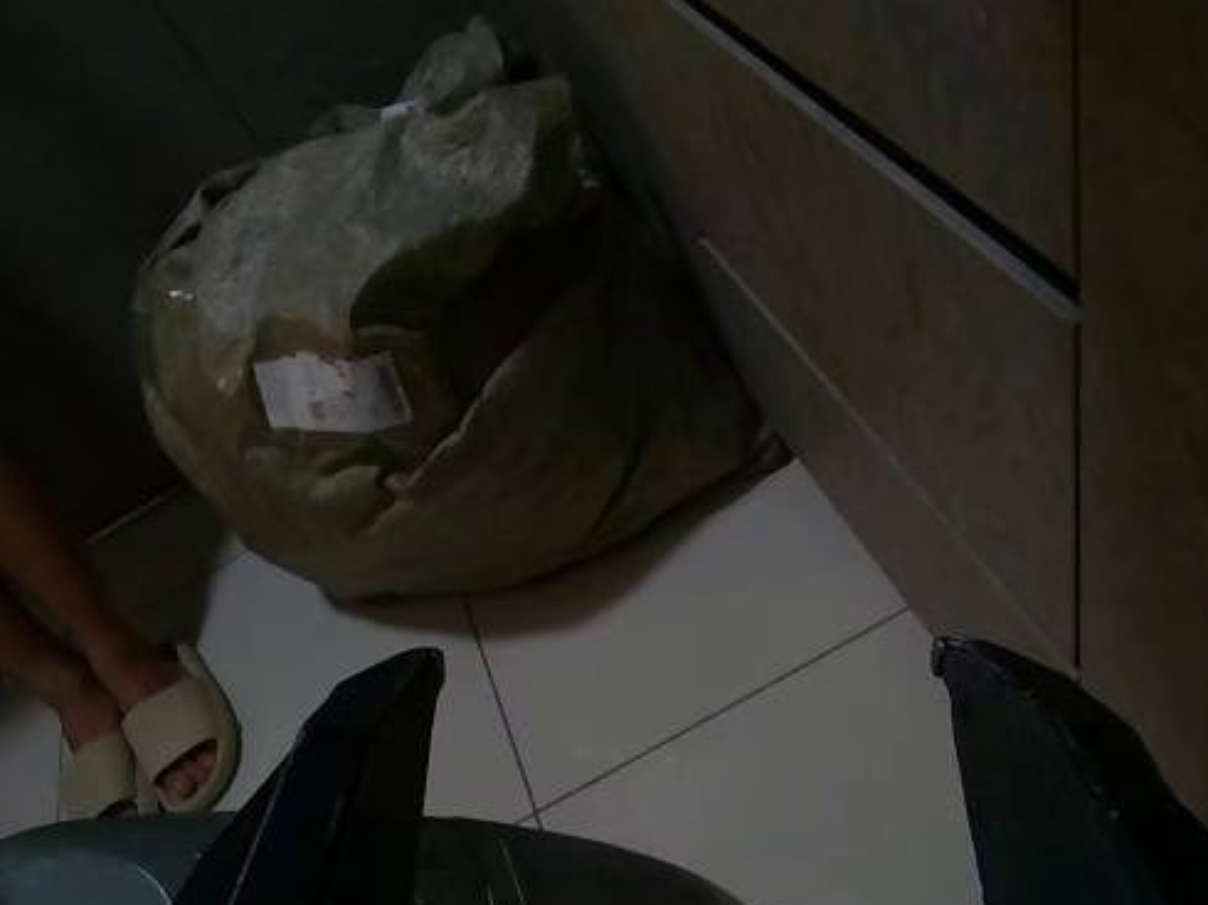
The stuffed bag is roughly 474 millimetres across.
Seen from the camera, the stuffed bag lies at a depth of 791 millimetres.
